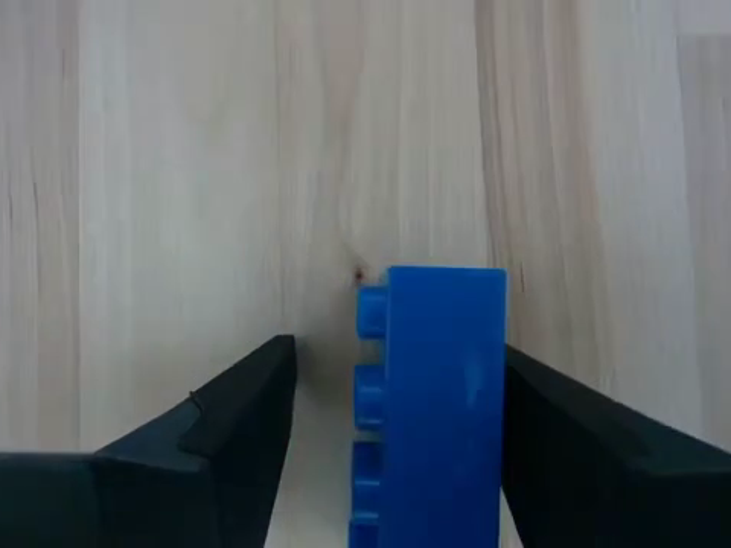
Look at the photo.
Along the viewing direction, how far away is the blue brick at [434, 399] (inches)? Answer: Approximately 3in.
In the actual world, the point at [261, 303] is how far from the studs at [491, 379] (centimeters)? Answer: Roughly 5cm in a straight line.
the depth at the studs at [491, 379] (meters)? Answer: About 0.08m from the camera.
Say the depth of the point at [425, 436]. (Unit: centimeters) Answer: The point at [425, 436] sits about 8cm away.
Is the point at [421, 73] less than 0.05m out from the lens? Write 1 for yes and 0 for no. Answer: 0
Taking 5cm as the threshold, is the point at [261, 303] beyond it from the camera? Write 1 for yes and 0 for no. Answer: 1
